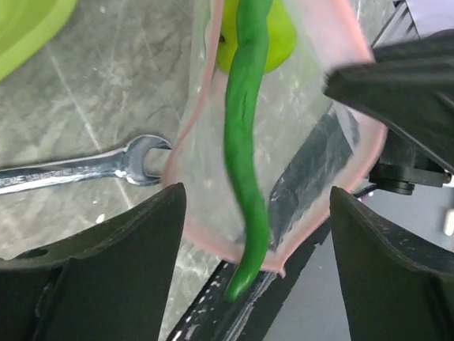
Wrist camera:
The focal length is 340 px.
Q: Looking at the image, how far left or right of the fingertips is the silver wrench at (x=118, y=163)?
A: About 12.5 centimetres to the left, I think.
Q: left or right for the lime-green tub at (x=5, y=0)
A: Left, judging by the image.
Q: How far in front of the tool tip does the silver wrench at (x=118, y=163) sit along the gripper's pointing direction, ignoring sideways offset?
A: The silver wrench at (x=118, y=163): 9.4 centimetres.
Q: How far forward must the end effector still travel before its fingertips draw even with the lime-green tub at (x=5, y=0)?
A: About 14.1 centimetres along the axis.
